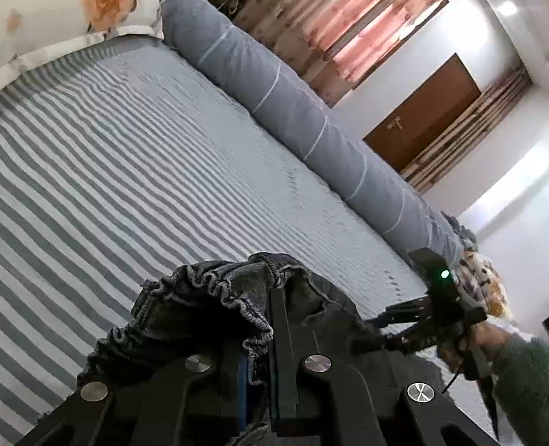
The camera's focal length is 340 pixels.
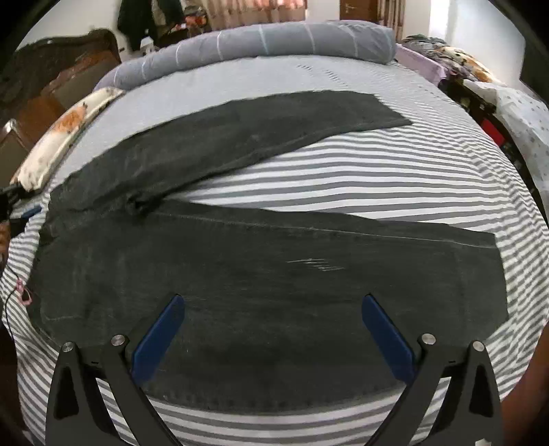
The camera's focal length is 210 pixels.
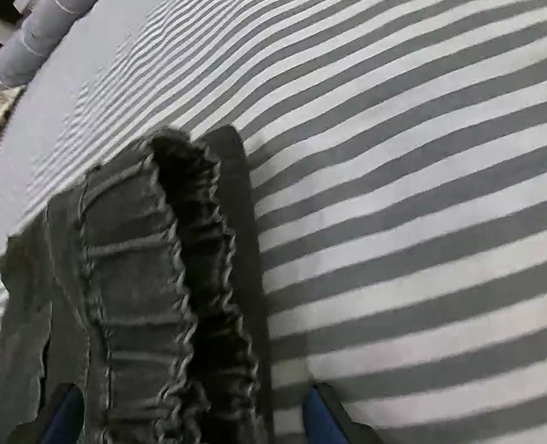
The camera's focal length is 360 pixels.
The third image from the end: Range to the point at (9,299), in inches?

The point at (9,299) sits about 5.9 in away.

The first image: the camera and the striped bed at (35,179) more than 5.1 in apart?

yes

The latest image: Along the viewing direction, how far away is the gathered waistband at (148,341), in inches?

I'd say 4.3 in.

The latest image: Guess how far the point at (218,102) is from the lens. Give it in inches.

It's 8.1 in away.

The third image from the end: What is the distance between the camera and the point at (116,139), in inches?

Estimated at 13.2 in.

